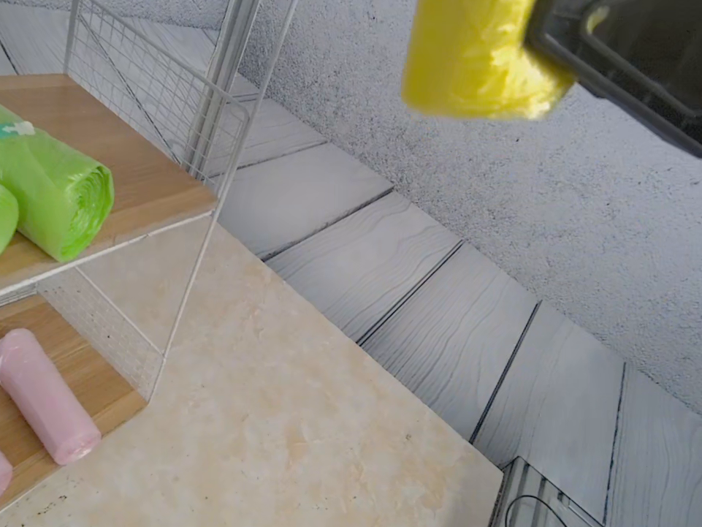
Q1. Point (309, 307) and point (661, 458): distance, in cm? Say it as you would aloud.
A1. fifty-three centimetres

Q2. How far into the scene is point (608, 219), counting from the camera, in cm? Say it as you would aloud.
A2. seventy centimetres

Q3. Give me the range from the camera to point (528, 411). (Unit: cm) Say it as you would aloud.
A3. eighty centimetres

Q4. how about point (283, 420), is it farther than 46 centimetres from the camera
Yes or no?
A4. yes

